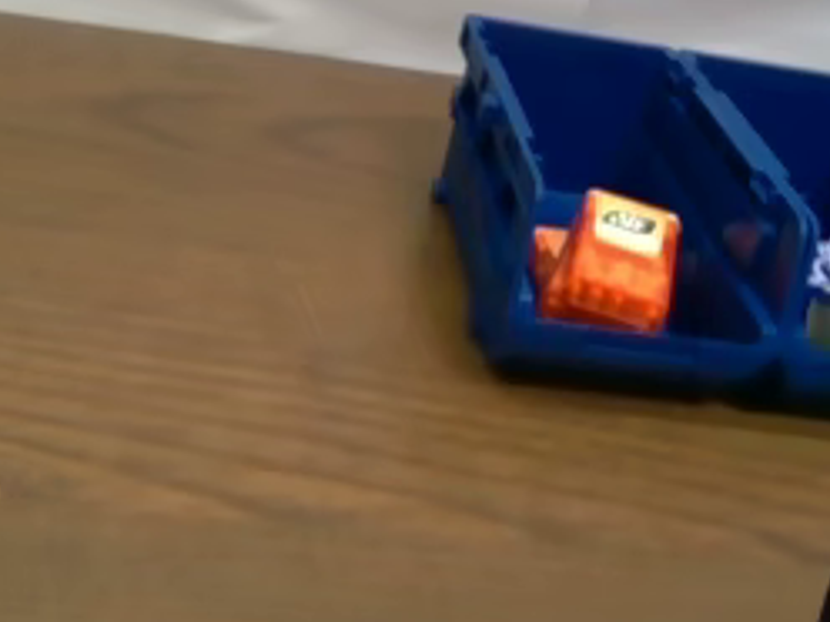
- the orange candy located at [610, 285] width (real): 4.0 cm.
